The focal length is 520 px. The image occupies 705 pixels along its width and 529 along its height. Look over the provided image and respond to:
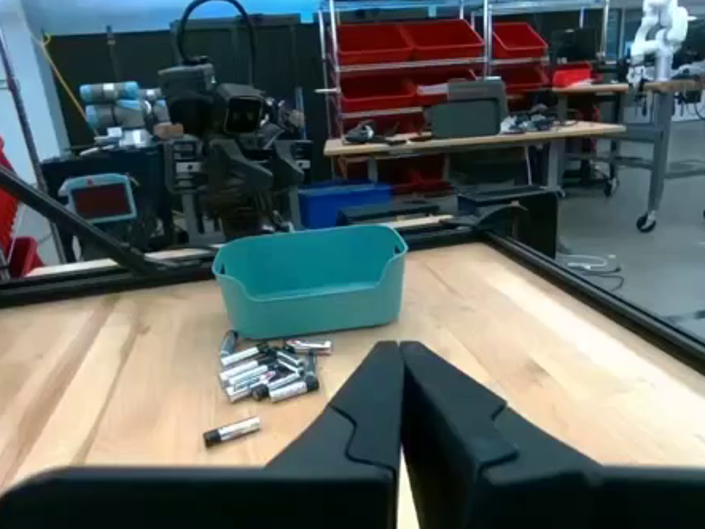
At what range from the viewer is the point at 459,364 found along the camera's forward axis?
464mm

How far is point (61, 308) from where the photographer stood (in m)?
0.684

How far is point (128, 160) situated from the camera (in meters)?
2.427

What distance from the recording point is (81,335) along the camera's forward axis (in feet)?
1.944

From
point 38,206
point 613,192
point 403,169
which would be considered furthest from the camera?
point 613,192

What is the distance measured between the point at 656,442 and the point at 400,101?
11.189 feet

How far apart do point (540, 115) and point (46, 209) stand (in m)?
3.297

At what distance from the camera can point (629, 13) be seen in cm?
450.3

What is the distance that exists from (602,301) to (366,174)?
306.3 centimetres

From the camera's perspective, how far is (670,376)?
0.420 meters

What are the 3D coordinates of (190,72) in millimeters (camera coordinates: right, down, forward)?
(-186, -220, 591)

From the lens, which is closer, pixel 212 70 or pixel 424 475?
pixel 424 475

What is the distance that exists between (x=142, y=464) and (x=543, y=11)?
485.8 cm

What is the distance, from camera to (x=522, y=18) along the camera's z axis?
14.075 ft

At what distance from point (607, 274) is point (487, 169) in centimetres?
100.0

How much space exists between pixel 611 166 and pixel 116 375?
517.6 cm

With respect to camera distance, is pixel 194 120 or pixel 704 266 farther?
pixel 704 266

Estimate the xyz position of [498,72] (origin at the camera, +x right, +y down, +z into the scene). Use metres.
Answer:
(1.048, -1.371, 3.695)

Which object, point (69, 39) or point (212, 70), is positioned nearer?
point (212, 70)

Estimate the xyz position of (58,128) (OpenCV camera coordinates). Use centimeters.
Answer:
(-235.2, -108.6, 410.3)

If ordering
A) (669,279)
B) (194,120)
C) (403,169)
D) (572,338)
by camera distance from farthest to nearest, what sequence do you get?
(403,169) > (669,279) > (194,120) > (572,338)

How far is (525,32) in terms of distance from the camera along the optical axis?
3816 millimetres

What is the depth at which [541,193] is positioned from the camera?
265.9cm
